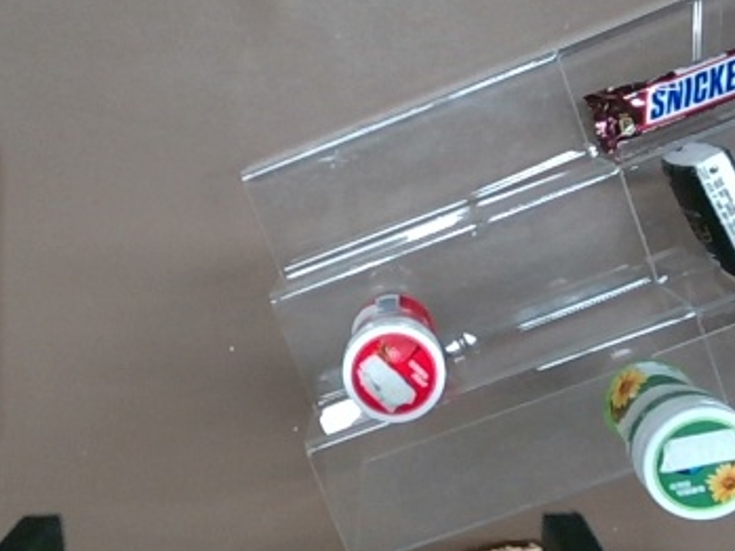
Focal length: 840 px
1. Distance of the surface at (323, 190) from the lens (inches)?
22.5
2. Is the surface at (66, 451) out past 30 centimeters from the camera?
yep
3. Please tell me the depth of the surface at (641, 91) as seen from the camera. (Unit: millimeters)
477
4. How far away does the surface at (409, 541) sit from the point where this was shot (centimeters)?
51.3
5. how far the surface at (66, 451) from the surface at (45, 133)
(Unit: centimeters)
23.2
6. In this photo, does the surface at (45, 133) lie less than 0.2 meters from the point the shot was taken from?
nope
